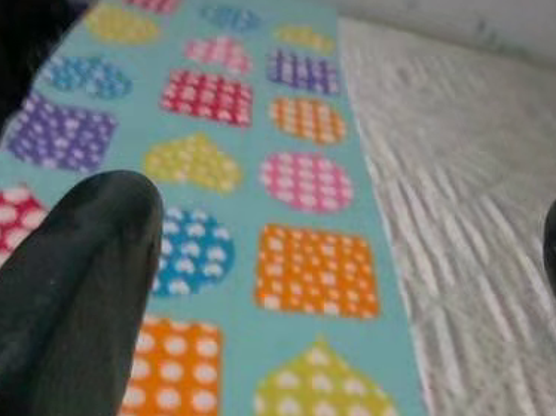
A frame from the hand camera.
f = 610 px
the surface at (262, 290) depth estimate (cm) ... 65.2
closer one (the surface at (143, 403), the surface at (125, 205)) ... surface at (125, 205)
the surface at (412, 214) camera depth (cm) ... 82.7
